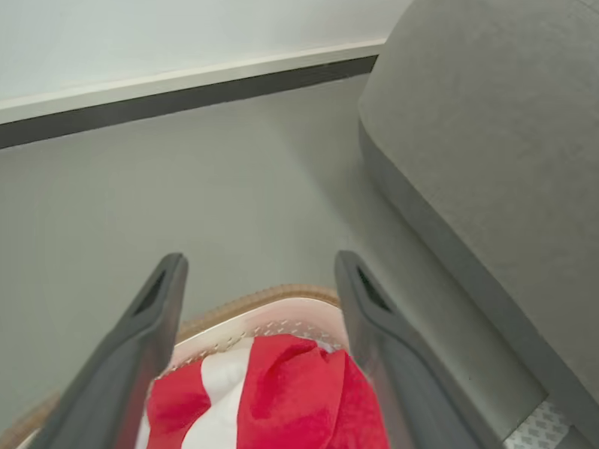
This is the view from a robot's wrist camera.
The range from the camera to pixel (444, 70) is 15.0 in.
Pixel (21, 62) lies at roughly 15.6 in from the camera.
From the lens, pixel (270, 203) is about 20.7 in away.
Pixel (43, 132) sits 18.7 in from the camera.
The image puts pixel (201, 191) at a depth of 19.9 in.
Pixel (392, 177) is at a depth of 19.1 in.
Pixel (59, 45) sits 16.1 in from the camera.
